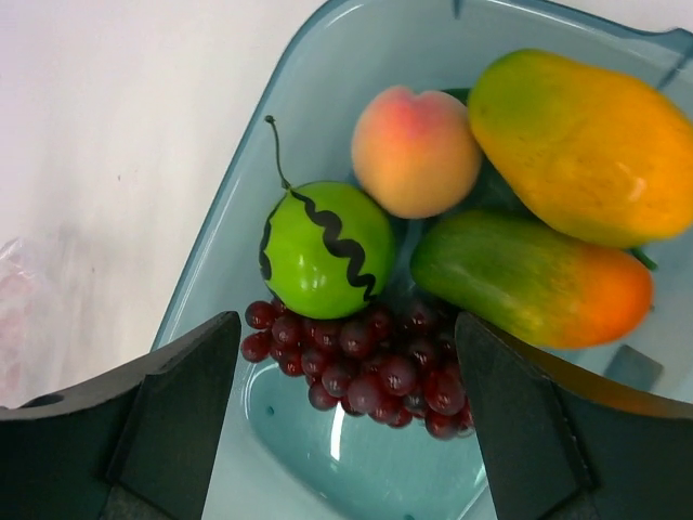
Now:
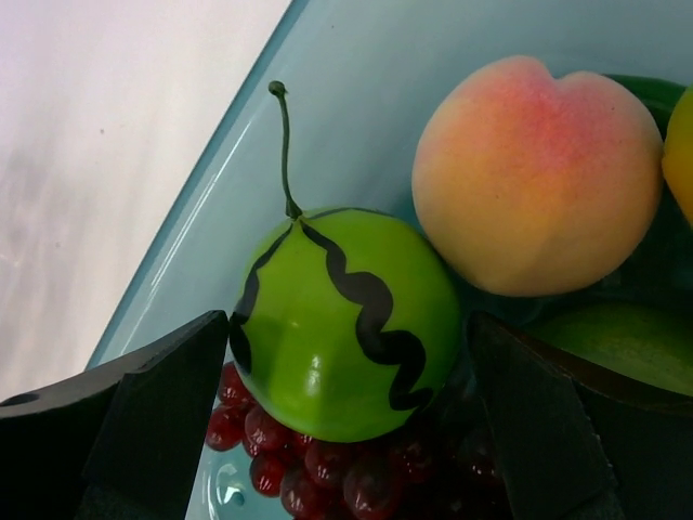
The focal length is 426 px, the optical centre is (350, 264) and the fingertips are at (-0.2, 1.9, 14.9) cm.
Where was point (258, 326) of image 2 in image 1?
[273, 250]
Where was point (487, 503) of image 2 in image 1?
[429, 342]
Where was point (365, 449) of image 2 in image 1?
[349, 320]
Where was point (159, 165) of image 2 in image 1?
[174, 194]
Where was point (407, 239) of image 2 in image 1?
[352, 192]
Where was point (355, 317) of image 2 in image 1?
[322, 234]
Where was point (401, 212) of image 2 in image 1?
[348, 180]
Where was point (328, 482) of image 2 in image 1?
[330, 346]
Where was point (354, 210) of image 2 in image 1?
[320, 178]
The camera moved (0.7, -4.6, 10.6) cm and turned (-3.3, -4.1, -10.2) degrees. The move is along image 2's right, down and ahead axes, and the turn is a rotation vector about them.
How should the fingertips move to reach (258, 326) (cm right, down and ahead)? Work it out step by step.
Same point in image 1: (273, 250)
Lens distortion: small
With the camera's turn undone = (273, 250) rotated by (3.3, 4.1, 10.2) degrees = (310, 215)
Disparity in y = 215 − 326 = -111 px
Pixels from centre = 215 − 264 = -49 px
Depth = (focal length × move down − pixels from centre × move ahead) / disparity = (426 × (-4.6) − (-49) × 10.6) / (-111) = (-1959.6 − (-519.4)) / (-111) = -1440.2 / (-111) = 13.0 cm
Right of the camera = (x − centre x) × depth / focal length = (258 − 350) × 13.0 / 426 = -2.8 cm
Down from the camera = (y − centre y) × depth / focal length = (326 − 264) × 13.0 / 426 = 1.9 cm
From the fingertips = (right, down, depth) − fingertips = (-2.8, 1.9, 13.0) − (-0.2, 1.9, 14.9) = (-2.6, 0.0, -1.9) cm
Between the fingers? maybe
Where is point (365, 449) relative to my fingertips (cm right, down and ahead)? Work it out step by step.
Same point in image 1: (349, 320)
Lens distortion: small
With the camera's turn undone = (349, 320) rotated by (3.3, 4.1, 10.2) degrees = (372, 297)
Disparity in y = 297 − 449 = -152 px
Pixels from centre = 297 − 264 = 33 px
Depth = (focal length × move down − pixels from centre × move ahead) / disparity = (426 × (-4.6) − 33 × 10.6) / (-152) = (-1959.6 − 349.8) / (-152) = -2309.4 / (-152) = 15.2 cm
Right of the camera = (x − centre x) × depth / focal length = (365 − 350) × 15.2 / 426 = 0.5 cm
Down from the camera = (y − centre y) × depth / focal length = (449 − 264) × 15.2 / 426 = 6.6 cm
From the fingertips = (right, down, depth) − fingertips = (0.5, 6.6, 15.2) − (-0.2, 1.9, 14.9) = (0.7, 4.7, 0.3) cm
Between the fingers? no
